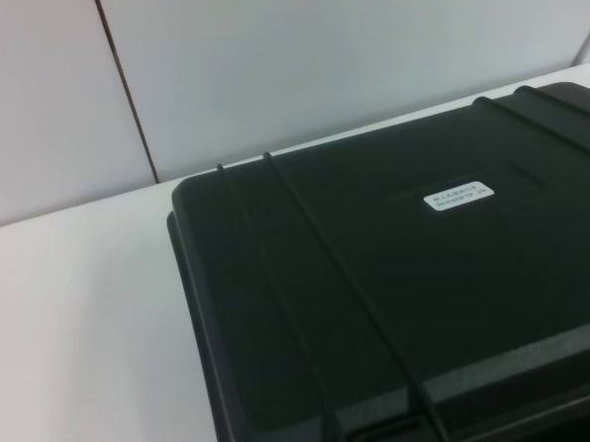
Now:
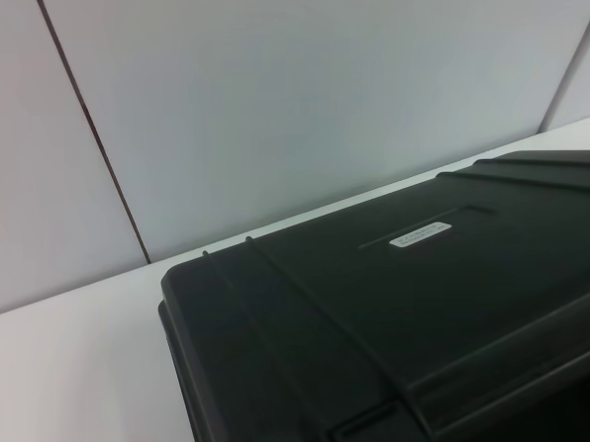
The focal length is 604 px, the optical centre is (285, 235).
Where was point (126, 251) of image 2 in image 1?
[133, 166]
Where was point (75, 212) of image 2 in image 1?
[82, 118]
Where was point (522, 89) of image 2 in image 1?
[562, 14]
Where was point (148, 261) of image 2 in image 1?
[157, 180]
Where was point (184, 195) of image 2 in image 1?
[198, 108]
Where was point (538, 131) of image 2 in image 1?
[572, 63]
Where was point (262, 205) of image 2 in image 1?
[279, 126]
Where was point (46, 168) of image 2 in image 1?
[51, 65]
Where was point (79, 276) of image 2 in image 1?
[85, 191]
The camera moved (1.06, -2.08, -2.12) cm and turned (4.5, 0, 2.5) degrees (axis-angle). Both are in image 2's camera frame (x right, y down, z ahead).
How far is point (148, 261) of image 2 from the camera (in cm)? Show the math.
In image 1: (157, 180)
Lens distortion: small
Corrected for the turn = (157, 180) rotated by (-4.5, 0, -2.5) degrees = (156, 233)
Disparity in y = 233 - 261 = -28 px
Pixels from centre = 233 - 235 = -2 px
Depth = (focal length × move down - pixels from centre × move ahead) / disparity = (604 × (-2.08) - (-2) × (-2.12)) / (-28) = (-1256.32 - 4.24) / (-28) = -1260.56 / (-28) = 45.0 cm
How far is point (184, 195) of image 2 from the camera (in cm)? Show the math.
In image 1: (198, 108)
Lens distortion: small
Corrected for the turn = (198, 108) rotated by (-4.5, 0, -2.5) degrees = (195, 161)
Disparity in y = 161 - 195 = -34 px
Pixels from centre = 161 - 235 = -74 px
Depth = (focal length × move down - pixels from centre × move ahead) / disparity = (604 × (-2.08) - (-74) × (-2.12)) / (-34) = (-1256.32 - 156.88) / (-34) = -1413.2 / (-34) = 41.6 cm
